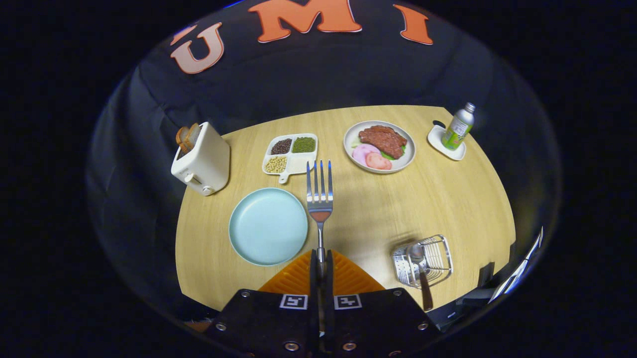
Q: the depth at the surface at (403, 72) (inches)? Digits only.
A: 17.4
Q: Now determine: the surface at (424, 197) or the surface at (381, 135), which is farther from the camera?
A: surface at (381, 135)
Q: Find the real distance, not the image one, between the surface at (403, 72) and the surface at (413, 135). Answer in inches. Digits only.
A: 13.4
